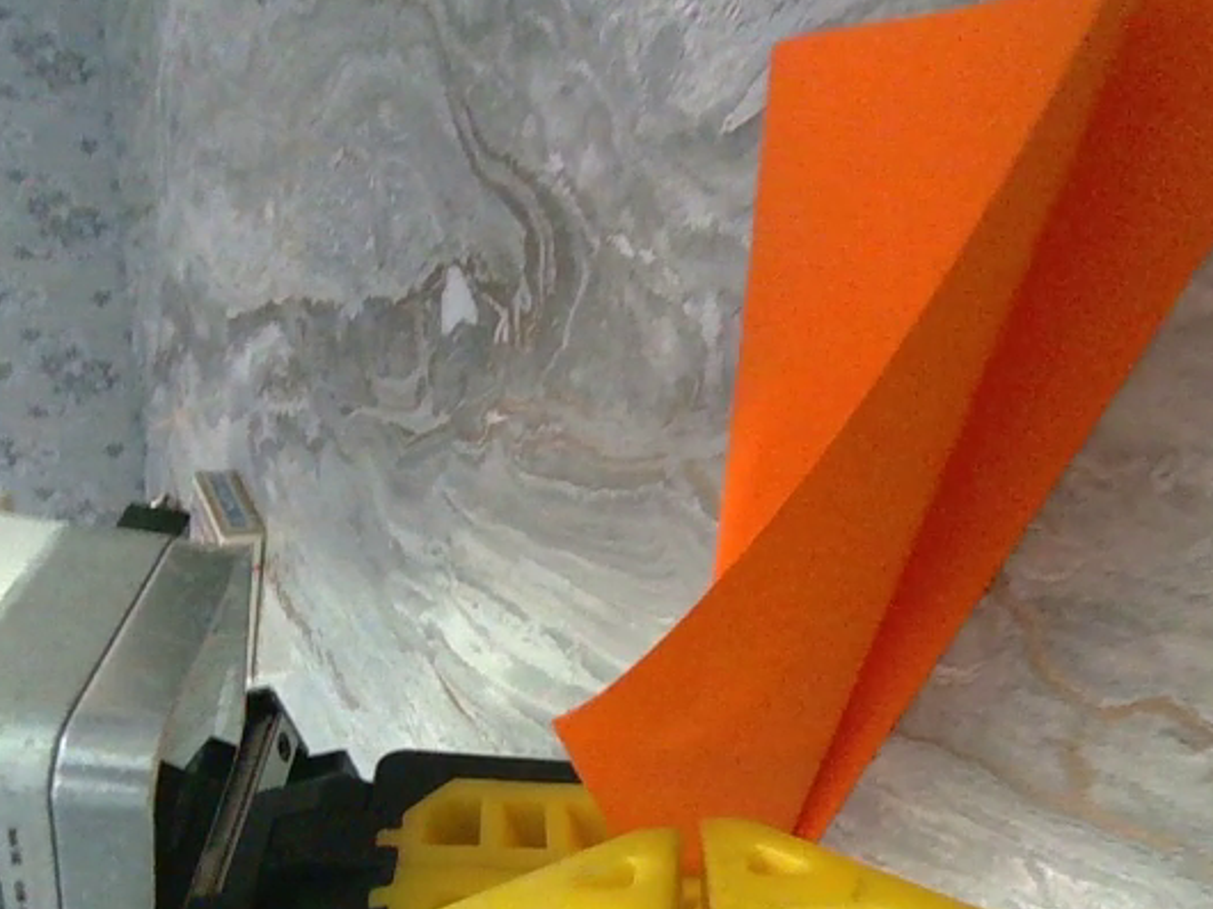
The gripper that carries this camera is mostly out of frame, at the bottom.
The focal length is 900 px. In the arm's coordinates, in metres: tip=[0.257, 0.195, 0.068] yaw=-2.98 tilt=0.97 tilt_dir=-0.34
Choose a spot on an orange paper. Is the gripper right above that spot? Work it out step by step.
Orange paper: at (1003, 182)
Going straight down, the gripper lands at: (988, 764)
Error right in the picture ≈ 0.007 m
Error up in the picture ≈ 0.077 m
Picture right, in the arm's axes = (cos(yaw), sin(yaw)) = (cos(-2.98), sin(-2.98)) = (-0.987, -0.161)
Picture up, in the arm's axes = (-sin(yaw), cos(yaw)) = (0.161, -0.987)
Move = error right · picture right + error up · picture up = 0.007 · (-0.987, -0.161) + 0.077 · (0.161, -0.987) = (0.005, -0.077) m
New position = tip + move = (0.257, 0.195) + (0.005, -0.077) = (0.262, 0.118) m
Distance to move = √(0.005² + (-0.077)²) = 0.077 m
Lined up (within 0.02 m)? 0.077 ≥ 0.02, so no
